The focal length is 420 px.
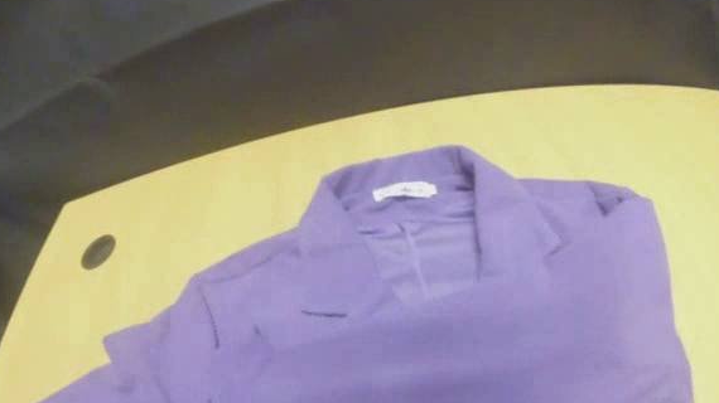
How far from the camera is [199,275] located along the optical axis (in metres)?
0.334

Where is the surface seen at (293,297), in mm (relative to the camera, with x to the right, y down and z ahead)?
(-50, 84, 299)

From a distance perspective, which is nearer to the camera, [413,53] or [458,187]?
[458,187]

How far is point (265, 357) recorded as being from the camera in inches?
10.14

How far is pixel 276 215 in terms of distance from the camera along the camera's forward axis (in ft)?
1.309

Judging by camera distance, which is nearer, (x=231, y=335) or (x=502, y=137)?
(x=231, y=335)

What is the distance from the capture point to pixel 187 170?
0.519m

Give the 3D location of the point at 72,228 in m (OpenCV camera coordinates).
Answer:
(-0.416, 0.029, 0.487)

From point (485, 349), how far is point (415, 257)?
10.7cm

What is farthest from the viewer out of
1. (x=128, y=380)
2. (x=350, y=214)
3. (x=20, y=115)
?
(x=20, y=115)

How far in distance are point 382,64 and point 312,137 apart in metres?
0.138

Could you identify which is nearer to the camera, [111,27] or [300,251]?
[300,251]

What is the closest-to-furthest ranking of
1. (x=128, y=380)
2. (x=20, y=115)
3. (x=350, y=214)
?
(x=128, y=380) < (x=350, y=214) < (x=20, y=115)

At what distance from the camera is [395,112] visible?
0.508 metres

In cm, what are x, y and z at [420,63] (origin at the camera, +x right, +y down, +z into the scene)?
(8.3, -18.9, 46.5)

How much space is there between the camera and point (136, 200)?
0.494m

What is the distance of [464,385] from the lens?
0.694 feet

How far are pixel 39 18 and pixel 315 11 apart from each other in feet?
1.093

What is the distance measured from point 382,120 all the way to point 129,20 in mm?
331

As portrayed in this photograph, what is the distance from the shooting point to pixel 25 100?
41.4 centimetres

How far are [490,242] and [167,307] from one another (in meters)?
0.281

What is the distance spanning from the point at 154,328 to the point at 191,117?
1.076 feet

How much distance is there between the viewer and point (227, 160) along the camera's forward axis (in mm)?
512
